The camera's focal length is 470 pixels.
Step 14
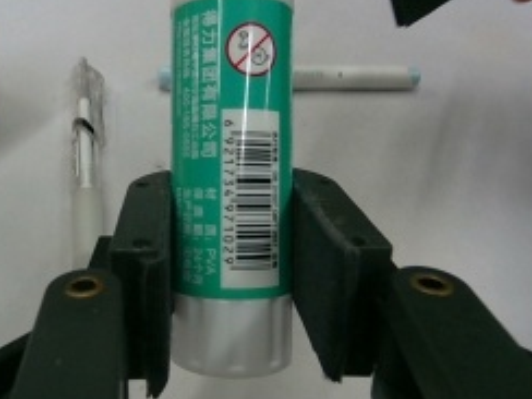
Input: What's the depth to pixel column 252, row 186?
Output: 3.2 inches from the camera.
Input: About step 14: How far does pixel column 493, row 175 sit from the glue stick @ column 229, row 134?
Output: It comes to 8.1 inches.
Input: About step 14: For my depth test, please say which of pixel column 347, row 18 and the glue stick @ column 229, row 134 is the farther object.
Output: Pixel column 347, row 18 is the more distant one.
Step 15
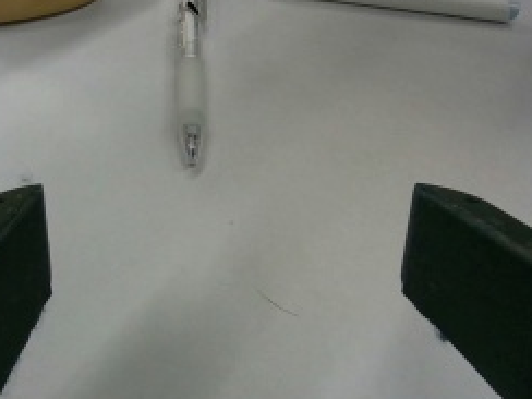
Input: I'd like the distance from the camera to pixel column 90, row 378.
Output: About 4.9 inches from the camera.
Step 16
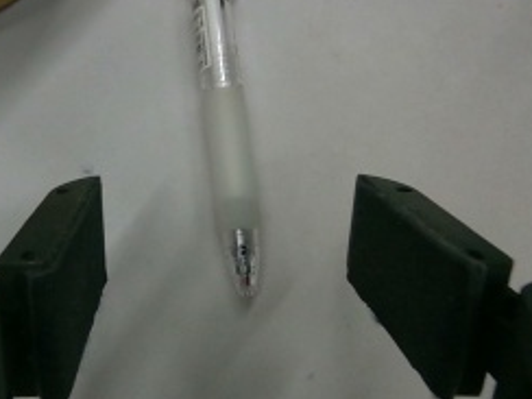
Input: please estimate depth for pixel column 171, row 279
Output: 4.8 inches from the camera.
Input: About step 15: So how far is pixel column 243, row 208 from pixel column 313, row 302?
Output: Straight line: 1.6 inches.
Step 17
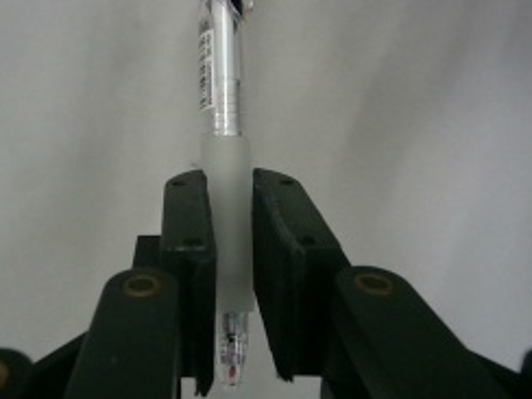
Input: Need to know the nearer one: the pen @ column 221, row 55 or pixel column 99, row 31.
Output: The pen @ column 221, row 55 is closer.
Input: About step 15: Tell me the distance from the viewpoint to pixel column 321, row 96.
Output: Close to 8.6 inches.
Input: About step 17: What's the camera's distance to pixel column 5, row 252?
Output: It's roughly 5.4 inches from the lens.
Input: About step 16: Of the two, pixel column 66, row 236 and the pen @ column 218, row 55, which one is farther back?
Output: The farther one is the pen @ column 218, row 55.
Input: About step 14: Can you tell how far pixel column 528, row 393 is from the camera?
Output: 2.1 inches or so.
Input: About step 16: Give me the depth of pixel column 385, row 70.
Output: I'd say 5.9 inches.
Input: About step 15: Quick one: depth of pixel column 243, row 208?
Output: The camera is 6.7 inches from pixel column 243, row 208.
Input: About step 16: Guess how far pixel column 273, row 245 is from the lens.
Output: I'd estimate 5.1 inches.
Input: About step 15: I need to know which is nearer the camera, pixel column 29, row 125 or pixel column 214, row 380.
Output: Pixel column 214, row 380 is in front.
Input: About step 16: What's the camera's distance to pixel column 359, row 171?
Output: The camera is 5.5 inches from pixel column 359, row 171.
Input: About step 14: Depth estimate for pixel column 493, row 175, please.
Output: Somewhere near 9.8 inches.
